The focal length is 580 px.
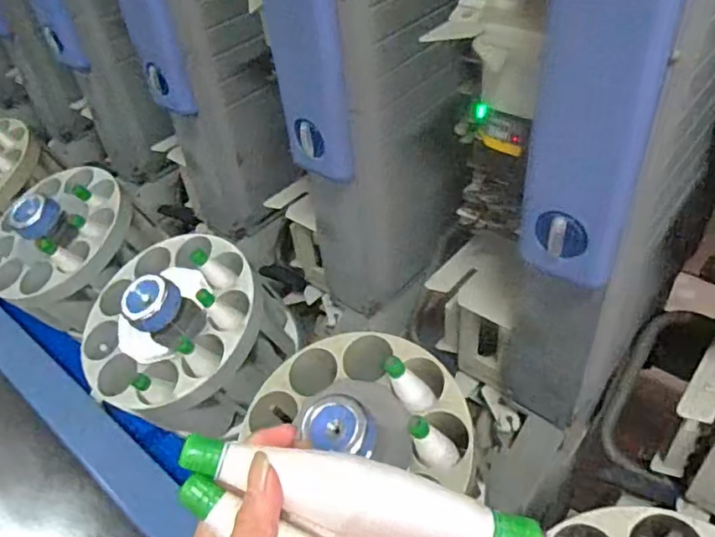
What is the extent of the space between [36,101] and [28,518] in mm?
979

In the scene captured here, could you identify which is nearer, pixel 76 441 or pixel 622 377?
pixel 622 377

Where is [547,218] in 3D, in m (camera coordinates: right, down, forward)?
(0.170, -0.044, 0.516)

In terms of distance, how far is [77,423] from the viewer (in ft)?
4.49

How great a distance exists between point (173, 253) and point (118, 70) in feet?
1.49

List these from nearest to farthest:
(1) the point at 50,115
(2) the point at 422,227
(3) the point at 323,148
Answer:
1. (3) the point at 323,148
2. (2) the point at 422,227
3. (1) the point at 50,115

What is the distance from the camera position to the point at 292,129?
697 millimetres

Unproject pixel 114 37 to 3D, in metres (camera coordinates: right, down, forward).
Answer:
(-0.433, -0.411, 1.030)

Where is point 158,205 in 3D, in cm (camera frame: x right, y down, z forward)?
(-42.7, -13.4, 123.8)

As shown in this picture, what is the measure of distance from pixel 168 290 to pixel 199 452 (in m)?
0.46

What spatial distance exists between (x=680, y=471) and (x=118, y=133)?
1150mm

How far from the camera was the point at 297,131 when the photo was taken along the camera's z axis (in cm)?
69.2

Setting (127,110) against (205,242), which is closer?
(205,242)

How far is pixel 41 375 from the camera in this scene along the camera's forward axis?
1.41 meters

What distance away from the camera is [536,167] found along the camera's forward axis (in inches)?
19.52

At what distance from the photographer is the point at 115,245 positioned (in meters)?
0.91

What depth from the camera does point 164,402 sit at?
2.345ft

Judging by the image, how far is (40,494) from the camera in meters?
1.41

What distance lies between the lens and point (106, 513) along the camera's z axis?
1403mm

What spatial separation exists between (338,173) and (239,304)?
21.0 centimetres

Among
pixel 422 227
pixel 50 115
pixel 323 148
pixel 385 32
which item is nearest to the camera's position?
pixel 385 32

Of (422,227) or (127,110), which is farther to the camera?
(127,110)

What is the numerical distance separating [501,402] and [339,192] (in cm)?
37.1
